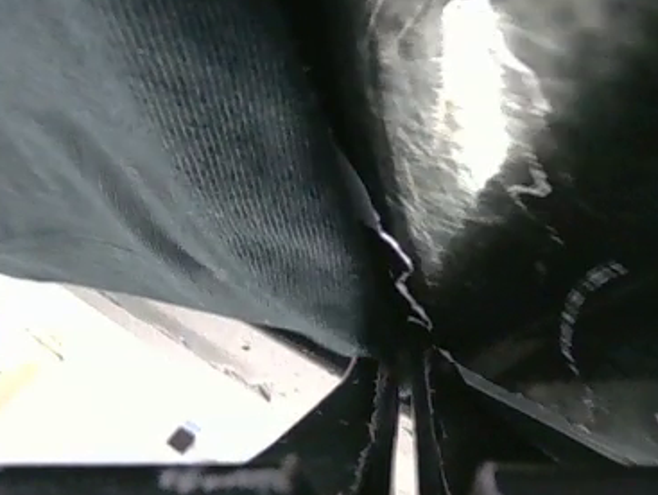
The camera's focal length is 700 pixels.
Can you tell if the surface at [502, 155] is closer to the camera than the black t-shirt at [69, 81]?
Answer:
Yes.
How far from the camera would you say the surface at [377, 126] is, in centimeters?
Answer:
8.0 centimeters.
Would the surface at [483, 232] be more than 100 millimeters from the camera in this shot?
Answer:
No.
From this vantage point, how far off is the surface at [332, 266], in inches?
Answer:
4.1 inches.
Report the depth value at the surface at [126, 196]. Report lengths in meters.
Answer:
0.134 meters.
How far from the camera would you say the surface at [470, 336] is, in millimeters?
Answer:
108 millimeters.
